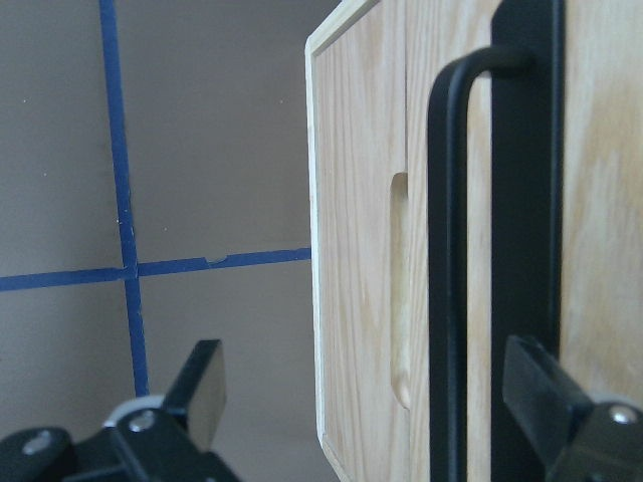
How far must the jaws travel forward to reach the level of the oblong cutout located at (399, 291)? Roughly 0.092 metres ahead of the tips.
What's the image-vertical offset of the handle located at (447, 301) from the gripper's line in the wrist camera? It's 0.025 metres up.
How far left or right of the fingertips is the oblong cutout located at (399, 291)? 0.023 metres to the right, roughly.
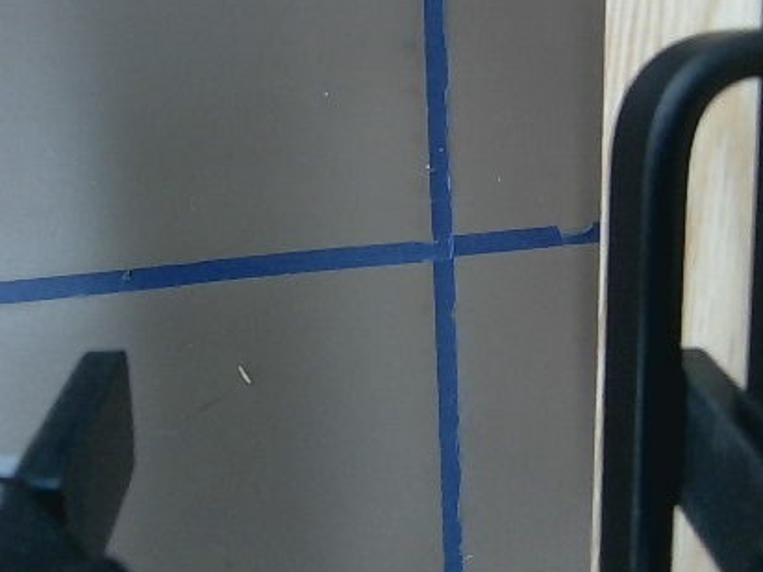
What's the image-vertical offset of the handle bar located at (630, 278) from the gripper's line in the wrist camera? It's 0.027 metres up.
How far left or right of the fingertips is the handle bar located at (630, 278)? 0.034 metres to the right, roughly.
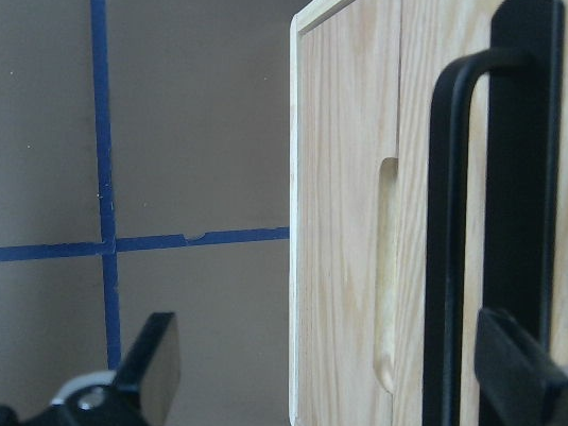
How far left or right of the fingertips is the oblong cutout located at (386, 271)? 0.038 metres to the right, roughly.
